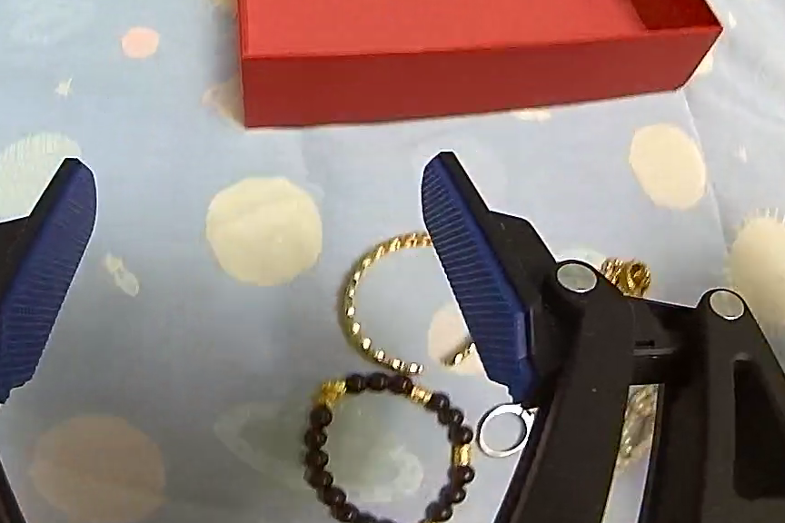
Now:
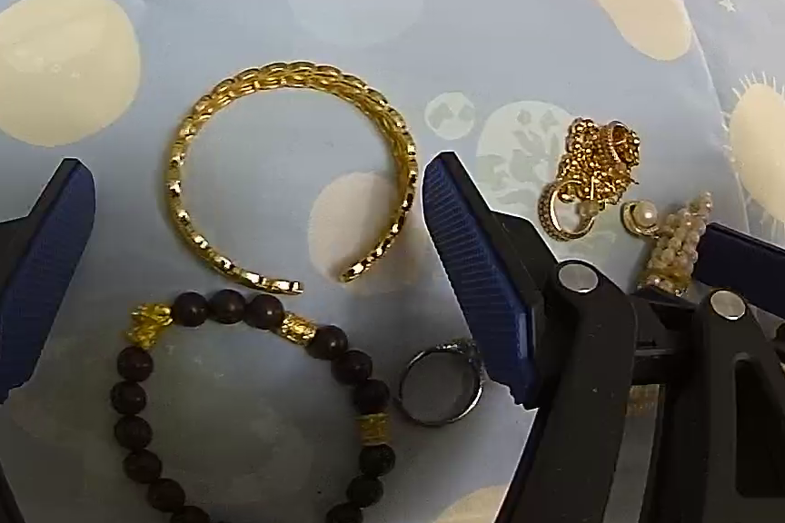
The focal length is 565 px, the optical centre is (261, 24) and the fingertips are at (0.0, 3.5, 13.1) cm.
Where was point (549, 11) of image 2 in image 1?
[595, 182]
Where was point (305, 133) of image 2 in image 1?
[428, 276]
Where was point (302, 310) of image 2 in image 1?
[423, 383]
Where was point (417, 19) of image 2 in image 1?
[503, 197]
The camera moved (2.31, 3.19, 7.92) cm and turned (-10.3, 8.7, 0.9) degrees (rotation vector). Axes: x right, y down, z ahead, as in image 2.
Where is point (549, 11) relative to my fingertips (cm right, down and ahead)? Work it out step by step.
Match in image 1: (595, 182)
Lens distortion: too large to triangulate
Depth by eye ≈ 16.7 cm
Right of the camera ≈ 9.4 cm
Down from the camera ≈ -0.4 cm
Offset = (right, down, depth) − fingertips = (9.4, -0.4, 16.7) − (0.0, 3.5, 13.1) = (9.4, -3.9, 3.6) cm
Would closing now pinch that exact spot? no
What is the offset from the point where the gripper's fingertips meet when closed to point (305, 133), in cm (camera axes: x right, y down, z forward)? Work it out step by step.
Match in image 1: (428, 276)
Lens distortion: too large to triangulate
Depth by eye ≈ 13.7 cm
Right of the camera = (x − centre x) × depth ÷ focal length = (305 − 261) × 13.7 ÷ 565 = 1.1 cm
Down from the camera = (y − centre y) × depth ÷ focal length = (133 − 24) × 13.7 ÷ 565 = 2.6 cm
Offset = (right, down, depth) − fingertips = (1.1, 2.6, 13.7) − (0.0, 3.5, 13.1) = (1.1, -0.9, 0.6) cm
Would closing now pinch that exact spot? maybe
